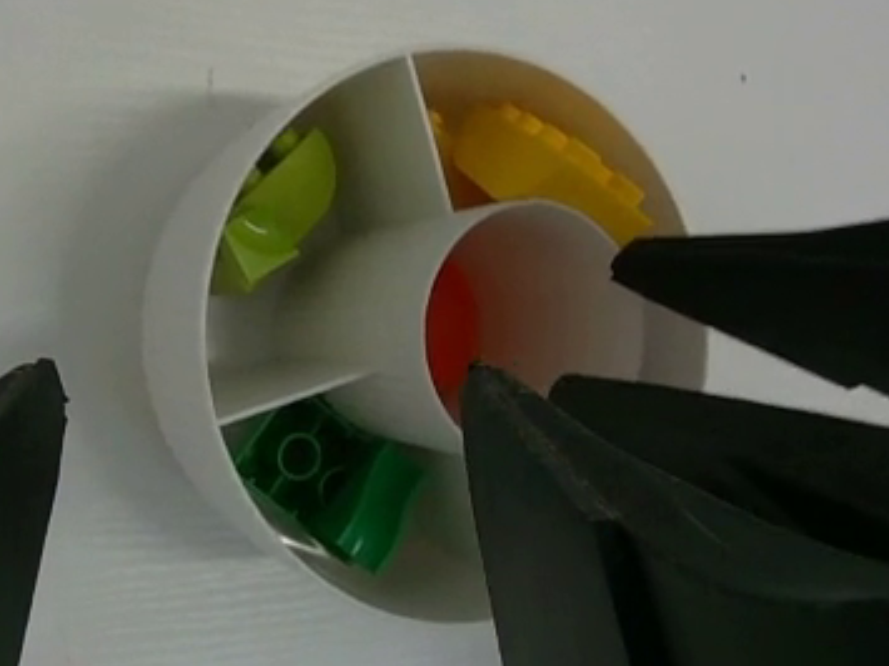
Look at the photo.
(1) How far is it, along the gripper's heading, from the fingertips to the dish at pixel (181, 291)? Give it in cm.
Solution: I'd say 7 cm.
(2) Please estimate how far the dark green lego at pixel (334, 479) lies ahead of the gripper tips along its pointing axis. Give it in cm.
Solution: Approx. 5 cm.
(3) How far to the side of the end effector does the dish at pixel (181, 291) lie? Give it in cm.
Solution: 2 cm left, roughly.
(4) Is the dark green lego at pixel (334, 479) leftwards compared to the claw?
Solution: No.
